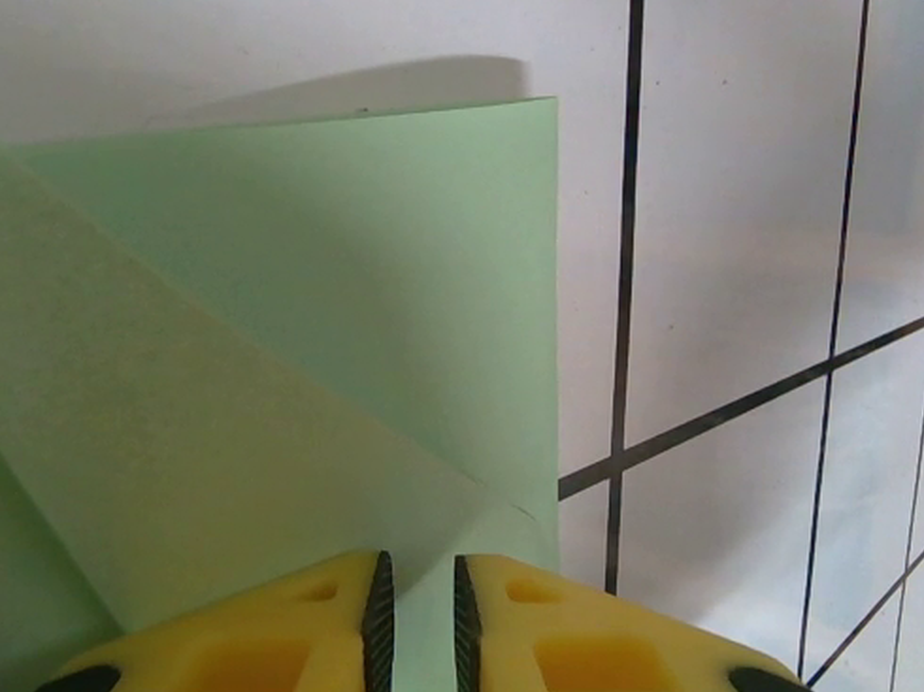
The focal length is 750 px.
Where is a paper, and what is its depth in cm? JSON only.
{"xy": [191, 466], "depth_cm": 7.5}
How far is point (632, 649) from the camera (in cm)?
6.9
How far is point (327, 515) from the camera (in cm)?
8.8
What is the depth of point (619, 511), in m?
0.135
